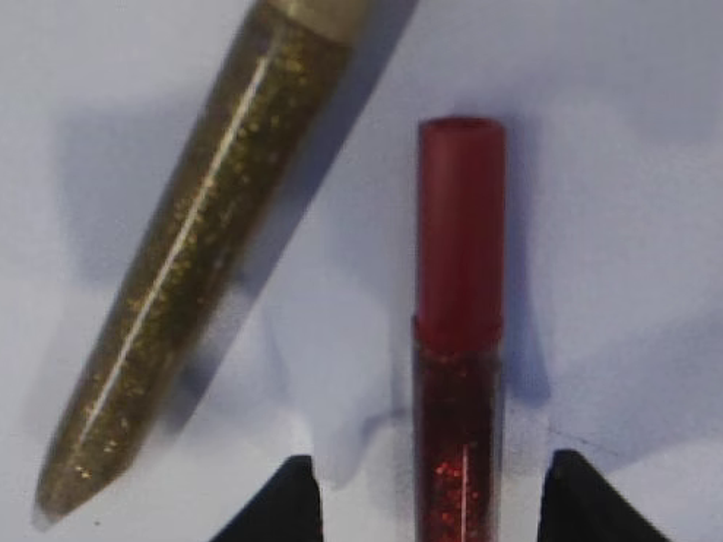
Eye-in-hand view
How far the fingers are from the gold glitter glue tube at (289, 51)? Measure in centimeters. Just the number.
6.9
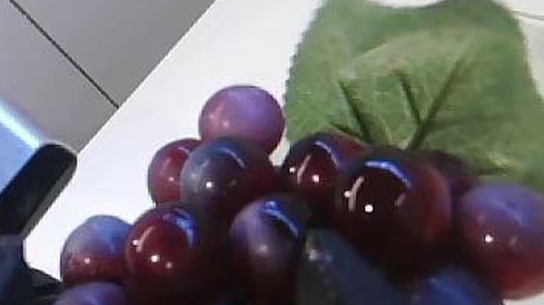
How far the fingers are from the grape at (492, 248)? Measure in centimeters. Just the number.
5.2
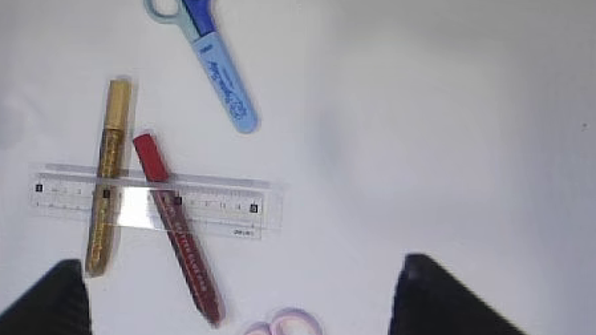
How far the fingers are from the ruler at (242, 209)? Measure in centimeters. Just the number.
28.6
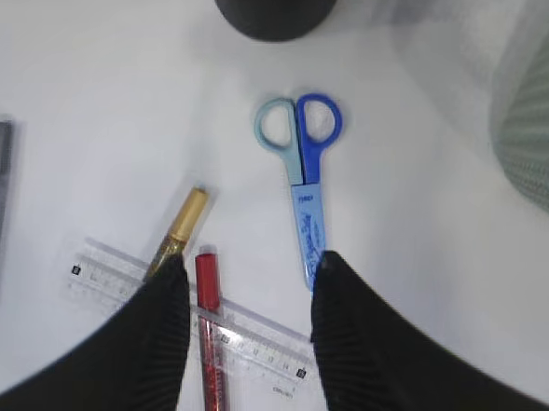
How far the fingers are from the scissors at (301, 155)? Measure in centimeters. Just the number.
16.3
